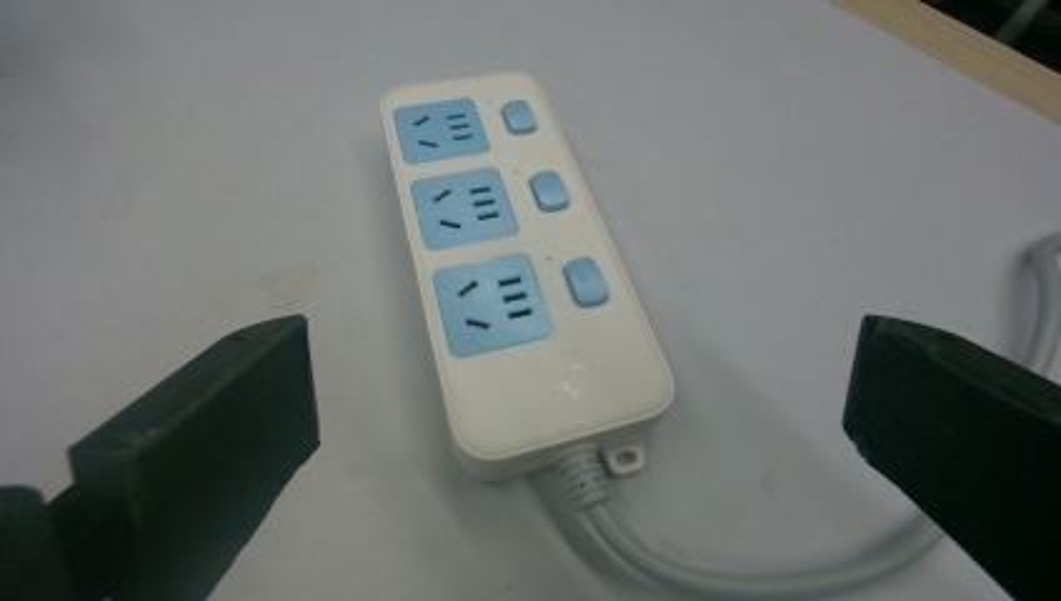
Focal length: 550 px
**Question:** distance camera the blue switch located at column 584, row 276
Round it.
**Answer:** 0.18 meters or so.

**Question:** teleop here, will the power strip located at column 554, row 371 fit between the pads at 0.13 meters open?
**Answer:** Yep.

